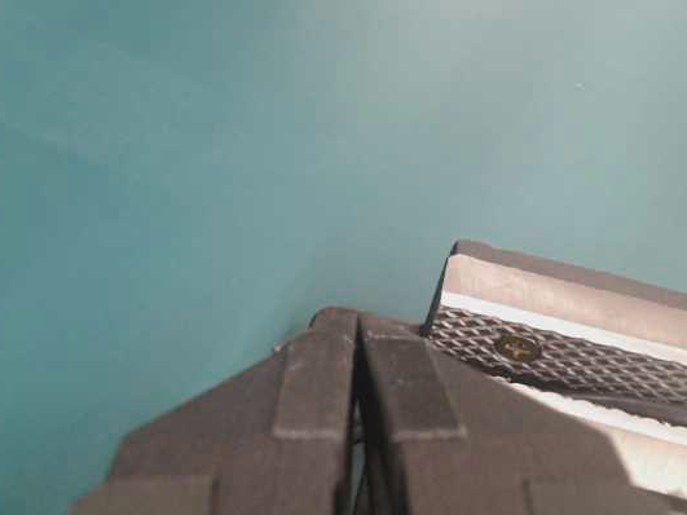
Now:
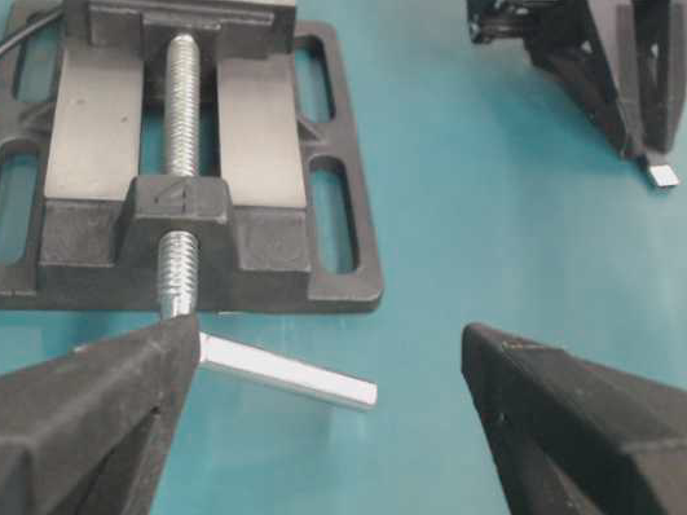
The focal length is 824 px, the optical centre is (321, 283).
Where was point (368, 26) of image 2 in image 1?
out of view
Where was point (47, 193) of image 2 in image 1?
out of view
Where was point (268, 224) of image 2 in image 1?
out of view
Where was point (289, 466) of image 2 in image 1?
out of view
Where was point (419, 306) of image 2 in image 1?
out of view
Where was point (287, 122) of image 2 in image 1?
out of view
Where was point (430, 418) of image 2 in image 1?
out of view
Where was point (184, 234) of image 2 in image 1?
out of view
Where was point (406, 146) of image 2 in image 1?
out of view
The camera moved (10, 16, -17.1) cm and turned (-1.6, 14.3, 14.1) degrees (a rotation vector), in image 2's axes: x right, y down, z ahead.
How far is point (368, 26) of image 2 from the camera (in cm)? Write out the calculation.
Same point in image 1: out of view, so can't triangulate
Depth by eye ~ 45.0 cm
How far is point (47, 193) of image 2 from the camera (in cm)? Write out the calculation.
Same point in image 1: out of view, so can't triangulate
Depth by eye ~ 29.9 cm
